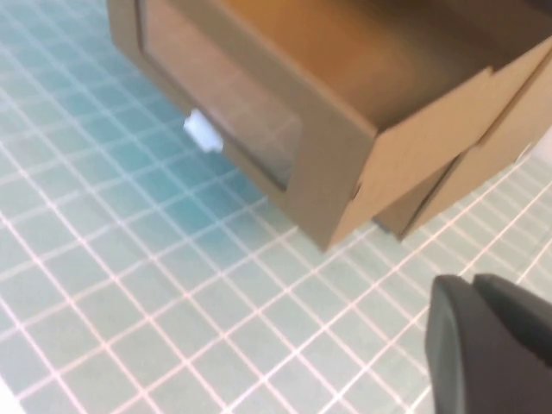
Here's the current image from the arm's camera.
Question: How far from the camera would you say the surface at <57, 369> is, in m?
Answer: 0.370 m, roughly.

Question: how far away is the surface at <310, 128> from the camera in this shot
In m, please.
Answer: The surface at <310, 128> sits about 0.303 m away.

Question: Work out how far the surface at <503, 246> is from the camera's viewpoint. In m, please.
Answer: 0.612 m or so.

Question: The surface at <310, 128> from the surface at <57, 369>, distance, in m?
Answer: They're about 0.244 m apart.

